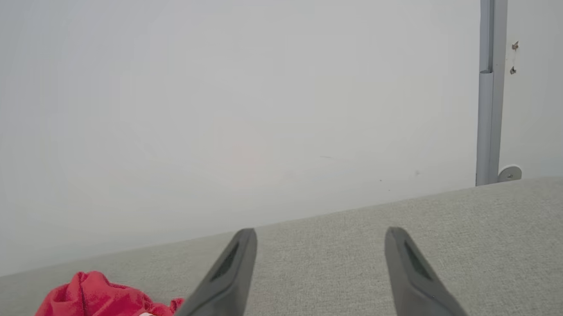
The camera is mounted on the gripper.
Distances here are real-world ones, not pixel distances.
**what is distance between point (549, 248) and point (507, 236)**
It comes to 4 centimetres.

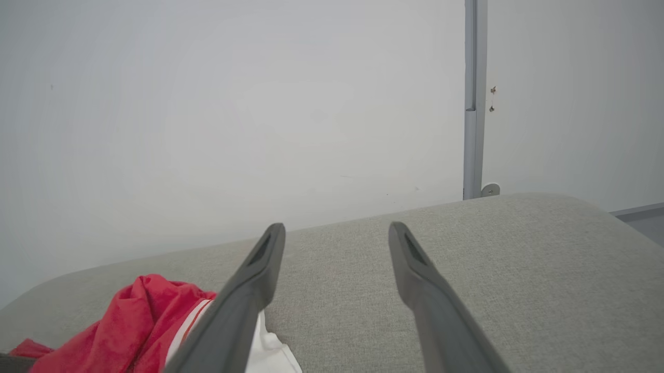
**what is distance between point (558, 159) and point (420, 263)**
It comes to 75 centimetres.

